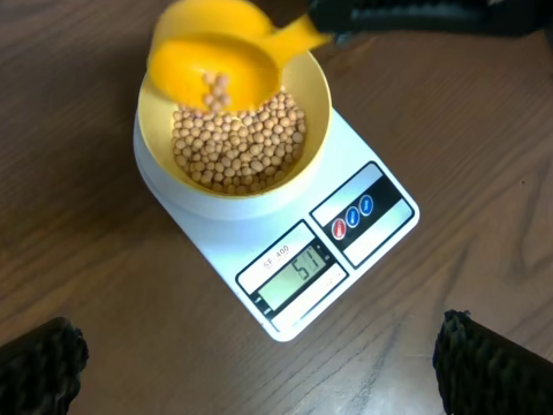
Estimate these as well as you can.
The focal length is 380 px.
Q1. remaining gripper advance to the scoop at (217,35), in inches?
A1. Approximately 4.2 in.

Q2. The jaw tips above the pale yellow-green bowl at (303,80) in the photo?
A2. No.

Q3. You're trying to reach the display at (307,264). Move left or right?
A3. Hmm, right.

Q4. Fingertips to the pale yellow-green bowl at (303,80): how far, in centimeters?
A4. Looks like 20.1 cm.

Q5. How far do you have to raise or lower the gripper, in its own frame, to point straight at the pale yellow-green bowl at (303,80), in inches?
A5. Shift 1.5 in up.

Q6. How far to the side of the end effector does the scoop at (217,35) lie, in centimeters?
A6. Something like 1.9 cm to the left.

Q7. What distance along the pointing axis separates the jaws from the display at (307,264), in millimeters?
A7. 160 mm in the pointing direction.

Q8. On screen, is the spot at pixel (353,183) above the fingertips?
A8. Yes.

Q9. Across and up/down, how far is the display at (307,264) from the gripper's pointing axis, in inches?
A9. Move 1.3 in to the right and 3.4 in down.

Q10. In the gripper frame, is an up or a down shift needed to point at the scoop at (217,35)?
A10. In the tool frame, pointing straight at the scoop at (217,35) requires the gripper to move up.

